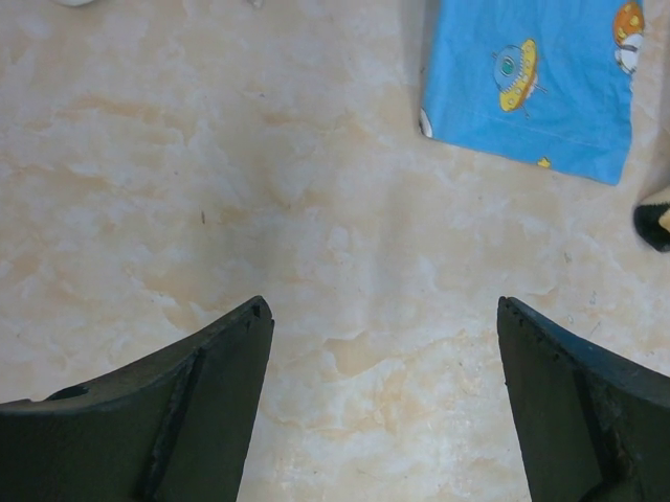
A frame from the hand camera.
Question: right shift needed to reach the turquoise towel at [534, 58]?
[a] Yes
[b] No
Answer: a

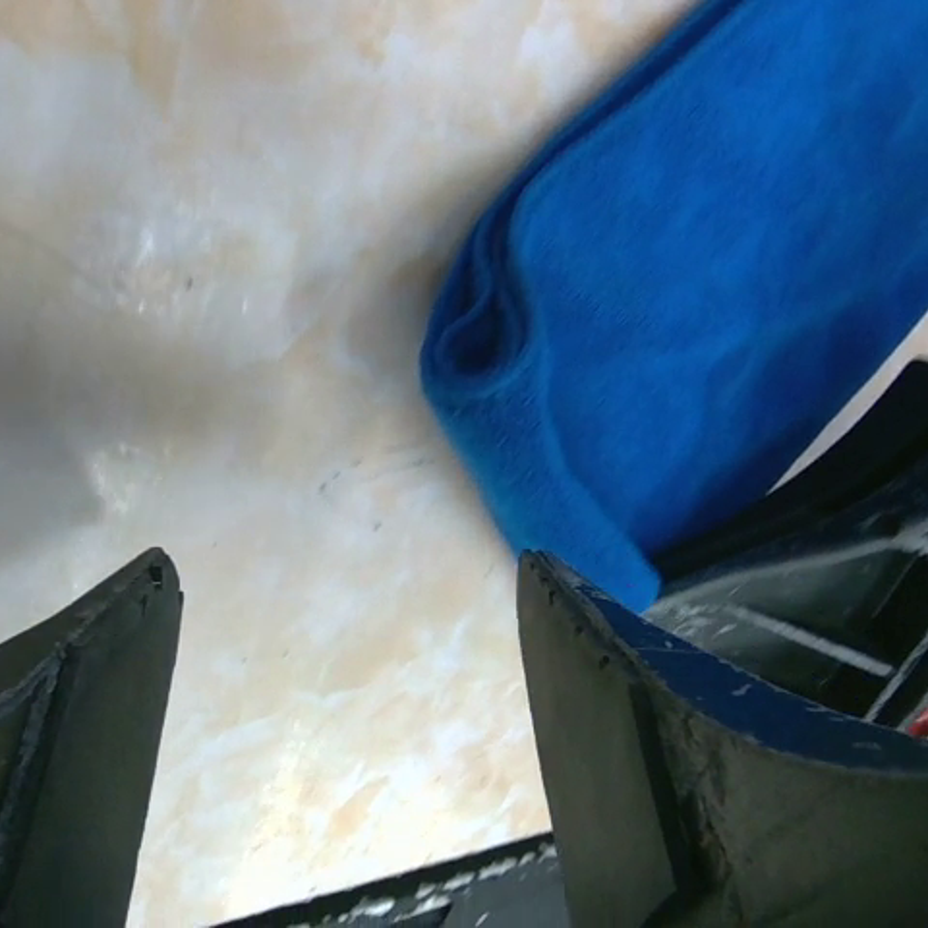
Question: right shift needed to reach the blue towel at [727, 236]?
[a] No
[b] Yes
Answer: b

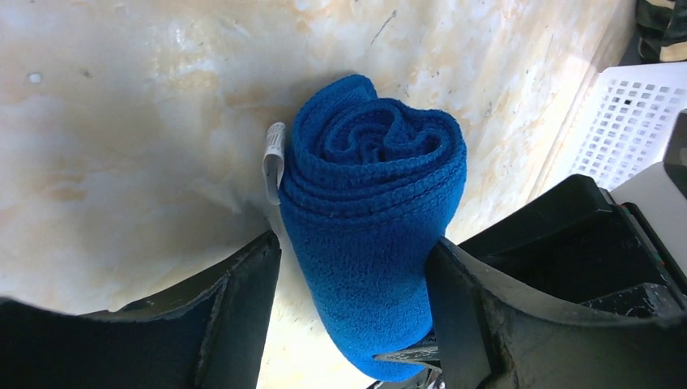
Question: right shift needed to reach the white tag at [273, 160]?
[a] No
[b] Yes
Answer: a

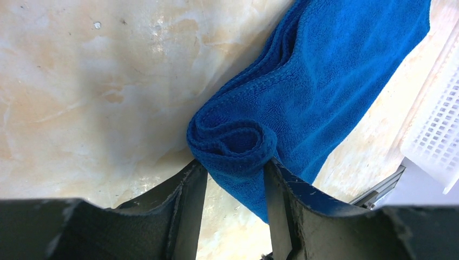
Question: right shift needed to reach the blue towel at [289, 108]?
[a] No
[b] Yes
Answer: b

